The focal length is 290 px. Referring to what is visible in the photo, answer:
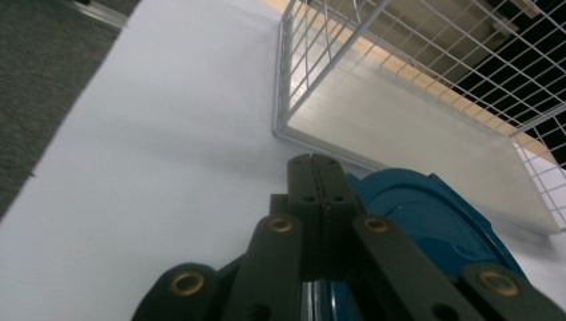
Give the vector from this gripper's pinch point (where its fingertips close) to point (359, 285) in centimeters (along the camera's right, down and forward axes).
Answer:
(0.9, 2.3, -4.3)

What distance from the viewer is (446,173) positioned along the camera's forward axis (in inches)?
11.57

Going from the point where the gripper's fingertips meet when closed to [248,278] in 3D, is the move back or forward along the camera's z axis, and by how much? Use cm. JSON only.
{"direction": "back", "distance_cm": 5.9}

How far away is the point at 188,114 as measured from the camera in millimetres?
194

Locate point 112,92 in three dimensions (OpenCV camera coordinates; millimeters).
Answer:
(-104, -41, 177)

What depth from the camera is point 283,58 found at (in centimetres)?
26.1

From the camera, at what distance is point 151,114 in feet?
0.593

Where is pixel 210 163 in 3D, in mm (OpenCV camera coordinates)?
(-46, 2, 183)

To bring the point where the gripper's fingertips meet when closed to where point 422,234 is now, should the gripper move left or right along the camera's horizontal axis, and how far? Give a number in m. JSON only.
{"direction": "right", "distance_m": 0.060}

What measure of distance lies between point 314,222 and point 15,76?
3.576ft

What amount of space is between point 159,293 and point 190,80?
0.183 m

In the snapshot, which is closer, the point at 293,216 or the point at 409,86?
the point at 293,216

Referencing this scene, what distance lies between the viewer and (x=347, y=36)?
13.41 inches

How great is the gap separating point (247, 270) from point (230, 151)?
0.144 metres

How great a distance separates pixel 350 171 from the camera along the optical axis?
0.801 ft

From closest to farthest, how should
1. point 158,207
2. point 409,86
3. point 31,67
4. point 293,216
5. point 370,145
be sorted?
point 293,216 < point 158,207 < point 370,145 < point 409,86 < point 31,67

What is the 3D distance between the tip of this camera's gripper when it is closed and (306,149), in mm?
120

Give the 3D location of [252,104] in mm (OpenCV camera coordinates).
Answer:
(-24, -43, 227)

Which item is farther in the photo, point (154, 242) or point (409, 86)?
point (409, 86)

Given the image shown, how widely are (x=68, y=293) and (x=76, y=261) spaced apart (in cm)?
1.3

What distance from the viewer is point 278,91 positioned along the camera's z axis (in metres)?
0.245

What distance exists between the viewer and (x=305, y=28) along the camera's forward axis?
29.7cm

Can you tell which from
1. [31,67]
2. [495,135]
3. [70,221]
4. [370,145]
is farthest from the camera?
[31,67]

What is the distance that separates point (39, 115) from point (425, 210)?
996 millimetres

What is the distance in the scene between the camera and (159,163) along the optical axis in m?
0.167

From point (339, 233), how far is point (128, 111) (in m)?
0.154

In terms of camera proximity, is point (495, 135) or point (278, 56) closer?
point (278, 56)
